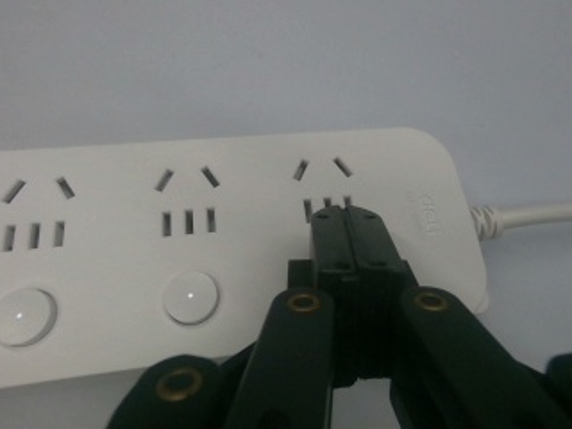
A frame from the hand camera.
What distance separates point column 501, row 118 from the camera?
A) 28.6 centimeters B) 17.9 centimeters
B)
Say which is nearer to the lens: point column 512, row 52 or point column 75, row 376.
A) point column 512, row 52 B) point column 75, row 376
B)
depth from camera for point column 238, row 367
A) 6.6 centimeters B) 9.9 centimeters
A)
